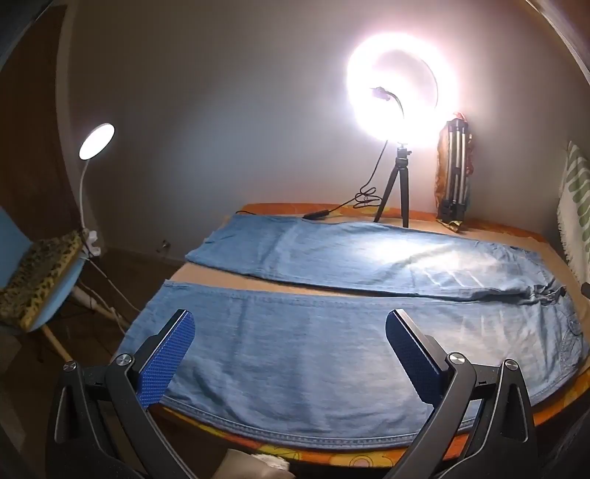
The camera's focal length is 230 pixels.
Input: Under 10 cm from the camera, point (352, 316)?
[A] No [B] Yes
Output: [A]
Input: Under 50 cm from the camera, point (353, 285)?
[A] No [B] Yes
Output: [B]
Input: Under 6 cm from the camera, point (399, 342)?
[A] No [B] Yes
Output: [A]
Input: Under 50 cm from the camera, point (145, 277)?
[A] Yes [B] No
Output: [B]
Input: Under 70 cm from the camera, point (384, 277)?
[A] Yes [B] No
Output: [A]
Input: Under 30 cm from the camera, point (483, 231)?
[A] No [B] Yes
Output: [A]
